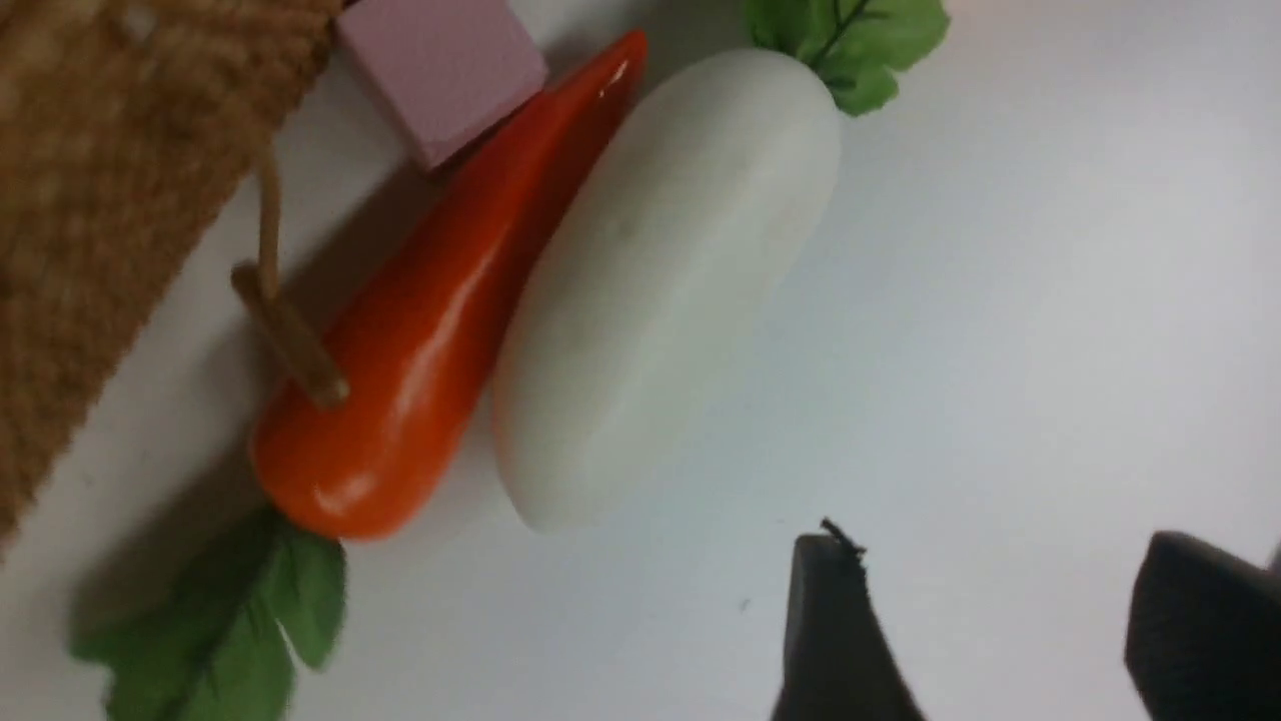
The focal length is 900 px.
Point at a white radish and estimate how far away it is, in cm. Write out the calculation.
Pixel: (696, 211)
Edges: (515, 506), (790, 58)
Span in pixels = sqrt((790 - 515)^2 + (506 - 58)^2) = 526 px
Physical span: about 11.8 cm
Depth = focal length * physical span / span in pixels = 900 * 11.8 / 526 = 20.2 cm
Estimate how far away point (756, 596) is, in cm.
25.5
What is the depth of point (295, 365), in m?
0.19
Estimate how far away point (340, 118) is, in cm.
22.8
